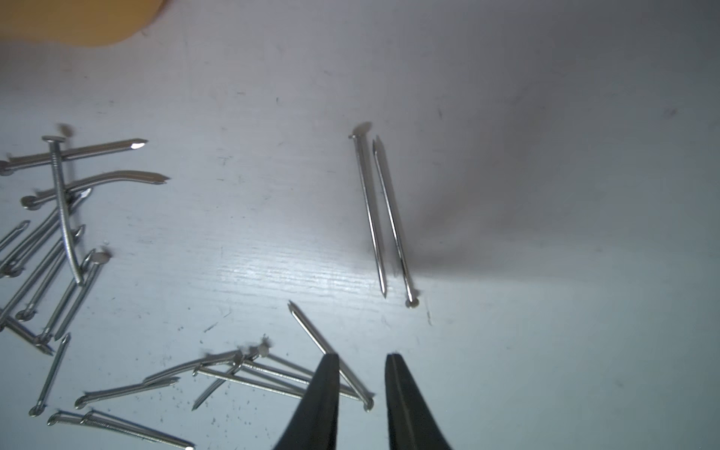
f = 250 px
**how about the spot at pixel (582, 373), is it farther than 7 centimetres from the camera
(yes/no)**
Yes

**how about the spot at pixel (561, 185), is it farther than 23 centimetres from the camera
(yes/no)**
No

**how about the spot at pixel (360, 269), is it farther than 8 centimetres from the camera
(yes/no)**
Yes

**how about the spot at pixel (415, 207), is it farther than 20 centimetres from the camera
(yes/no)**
No

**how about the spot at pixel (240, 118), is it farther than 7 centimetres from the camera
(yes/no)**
Yes

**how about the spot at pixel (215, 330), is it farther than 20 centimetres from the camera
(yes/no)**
No

